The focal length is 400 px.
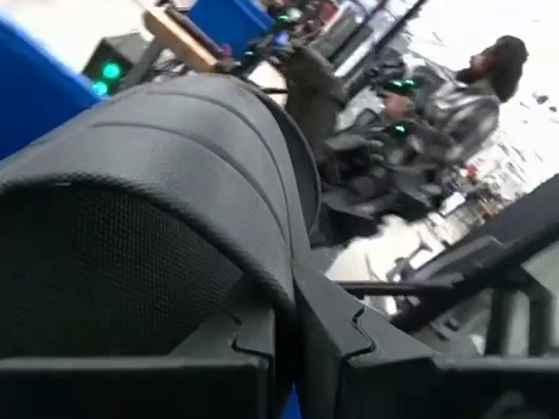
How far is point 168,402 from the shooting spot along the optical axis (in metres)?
0.03

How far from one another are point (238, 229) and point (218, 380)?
0.05 meters

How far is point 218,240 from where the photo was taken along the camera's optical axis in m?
0.08

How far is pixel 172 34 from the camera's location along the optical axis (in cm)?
149.8

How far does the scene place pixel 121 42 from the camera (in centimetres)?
193.5

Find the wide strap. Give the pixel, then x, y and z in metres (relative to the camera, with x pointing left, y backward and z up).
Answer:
(163, 171), at (0.024, -0.079, 0.008)

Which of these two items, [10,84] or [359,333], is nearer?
[359,333]

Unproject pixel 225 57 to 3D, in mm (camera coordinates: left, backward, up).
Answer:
(230, -1665, 645)

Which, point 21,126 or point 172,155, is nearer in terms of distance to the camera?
point 172,155

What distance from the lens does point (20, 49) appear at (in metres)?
0.32

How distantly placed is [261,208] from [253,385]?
64mm

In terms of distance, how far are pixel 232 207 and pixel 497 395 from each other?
0.194 ft

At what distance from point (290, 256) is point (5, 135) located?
38.0 centimetres

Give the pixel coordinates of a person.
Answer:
[467, 85]

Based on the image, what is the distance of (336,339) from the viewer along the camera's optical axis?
0.210ft

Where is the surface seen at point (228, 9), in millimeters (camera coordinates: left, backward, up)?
(231, -1747, 896)

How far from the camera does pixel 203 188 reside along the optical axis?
8.2 cm

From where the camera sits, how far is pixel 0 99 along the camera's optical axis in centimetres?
33.6

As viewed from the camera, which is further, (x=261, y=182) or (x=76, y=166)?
(x=261, y=182)
